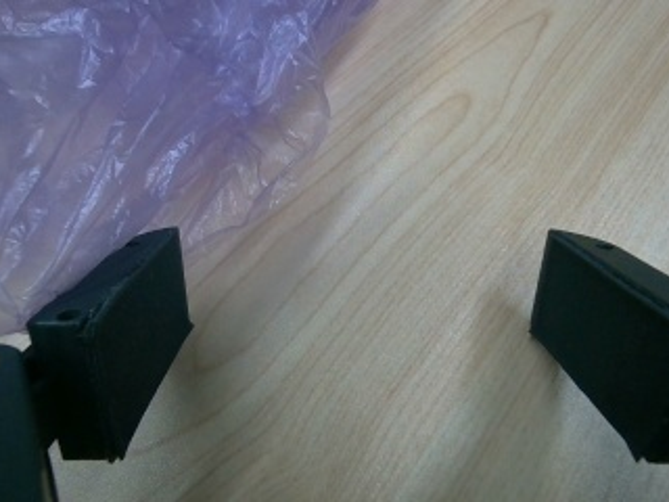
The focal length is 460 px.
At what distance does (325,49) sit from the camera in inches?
5.40

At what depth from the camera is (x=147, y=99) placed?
0.122 metres

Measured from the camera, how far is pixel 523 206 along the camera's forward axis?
11.7cm

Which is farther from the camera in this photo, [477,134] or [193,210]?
[477,134]

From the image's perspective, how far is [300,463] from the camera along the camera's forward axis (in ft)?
0.293

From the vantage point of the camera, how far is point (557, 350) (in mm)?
90

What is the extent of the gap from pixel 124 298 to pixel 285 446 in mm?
45

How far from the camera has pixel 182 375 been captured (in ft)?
0.317

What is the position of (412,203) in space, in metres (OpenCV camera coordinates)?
(0.020, -0.012, 0.116)

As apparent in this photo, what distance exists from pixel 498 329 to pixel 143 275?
0.075 metres

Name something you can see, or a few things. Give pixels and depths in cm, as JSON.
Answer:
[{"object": "bag", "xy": [78, 126], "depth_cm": 11.6}]

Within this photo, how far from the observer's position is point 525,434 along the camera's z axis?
0.092 m

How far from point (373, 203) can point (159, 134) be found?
0.188 ft

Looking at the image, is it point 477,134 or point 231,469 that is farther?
point 477,134

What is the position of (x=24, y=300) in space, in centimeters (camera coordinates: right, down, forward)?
(-6.7, 1.1, 9.5)

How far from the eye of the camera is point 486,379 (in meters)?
0.097

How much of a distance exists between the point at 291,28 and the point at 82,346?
11.4 centimetres
